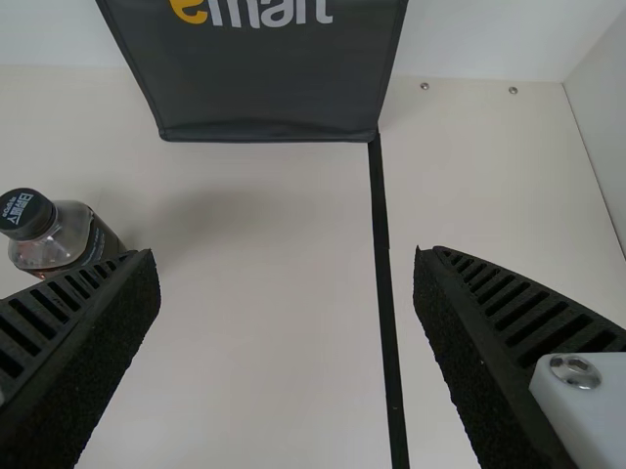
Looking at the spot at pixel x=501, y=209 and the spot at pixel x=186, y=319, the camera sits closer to the spot at pixel x=186, y=319.
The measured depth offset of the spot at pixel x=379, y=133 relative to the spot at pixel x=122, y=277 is 0.45 m.
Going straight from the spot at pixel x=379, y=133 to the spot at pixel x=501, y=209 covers 0.19 m.
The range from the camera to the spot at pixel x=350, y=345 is 0.42 m.
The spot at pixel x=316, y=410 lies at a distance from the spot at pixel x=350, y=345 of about 0.08 m.
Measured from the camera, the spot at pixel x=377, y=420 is 0.39 m away.
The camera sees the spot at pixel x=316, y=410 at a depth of 0.39 m.
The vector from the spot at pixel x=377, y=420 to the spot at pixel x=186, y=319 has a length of 0.23 m.
